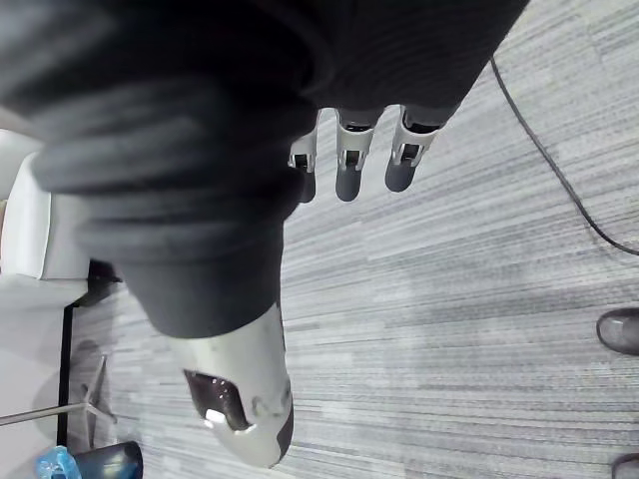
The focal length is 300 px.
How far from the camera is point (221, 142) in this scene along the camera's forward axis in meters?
0.04

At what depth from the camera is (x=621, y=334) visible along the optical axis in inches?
16.98

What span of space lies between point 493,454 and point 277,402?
63.9cm

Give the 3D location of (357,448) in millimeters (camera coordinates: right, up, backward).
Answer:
(107, -436, -662)

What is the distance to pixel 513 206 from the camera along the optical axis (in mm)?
532

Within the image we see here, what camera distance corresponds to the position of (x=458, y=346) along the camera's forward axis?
1.844ft

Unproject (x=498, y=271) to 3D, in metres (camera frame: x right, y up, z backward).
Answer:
(0.337, -0.038, -0.535)

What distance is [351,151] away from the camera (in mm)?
145

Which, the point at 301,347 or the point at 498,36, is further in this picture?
the point at 301,347

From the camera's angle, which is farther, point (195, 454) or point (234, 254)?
point (195, 454)

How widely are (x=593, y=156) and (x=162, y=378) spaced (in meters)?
1.44

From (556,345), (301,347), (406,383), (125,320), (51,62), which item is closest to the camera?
(51,62)

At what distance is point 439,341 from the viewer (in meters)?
0.58

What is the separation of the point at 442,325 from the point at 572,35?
1.829 feet

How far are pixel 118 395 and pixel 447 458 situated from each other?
4.862 feet

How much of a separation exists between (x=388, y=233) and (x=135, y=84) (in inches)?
26.06

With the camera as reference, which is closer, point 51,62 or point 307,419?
point 51,62

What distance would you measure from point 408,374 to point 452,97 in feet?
2.06

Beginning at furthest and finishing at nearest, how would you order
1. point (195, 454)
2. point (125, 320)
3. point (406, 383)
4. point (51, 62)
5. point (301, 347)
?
point (125, 320) → point (195, 454) → point (301, 347) → point (406, 383) → point (51, 62)

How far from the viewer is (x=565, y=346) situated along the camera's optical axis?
18.56 inches

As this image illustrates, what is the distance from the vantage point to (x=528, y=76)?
53.8cm

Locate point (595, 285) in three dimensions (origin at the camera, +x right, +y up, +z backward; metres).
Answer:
(0.440, -0.054, -0.457)

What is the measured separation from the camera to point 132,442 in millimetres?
1228
